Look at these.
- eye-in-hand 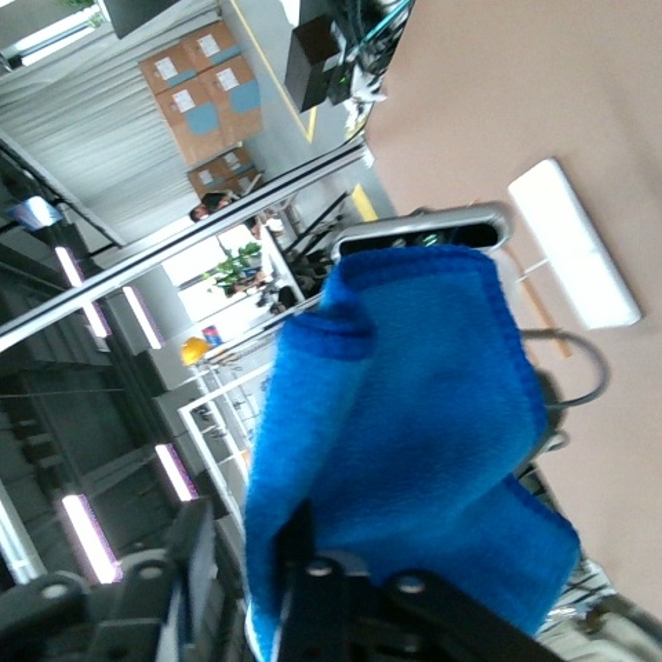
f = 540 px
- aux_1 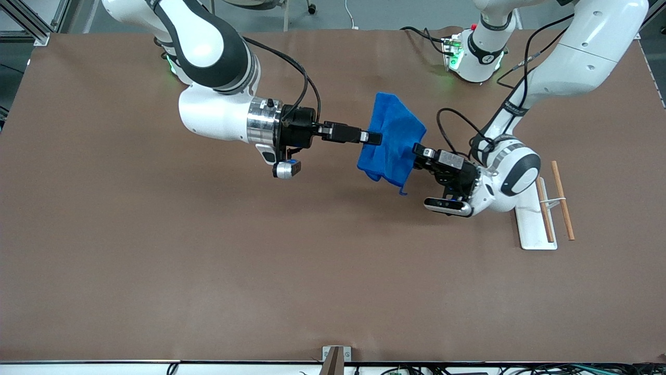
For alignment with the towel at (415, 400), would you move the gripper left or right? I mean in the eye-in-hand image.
Right
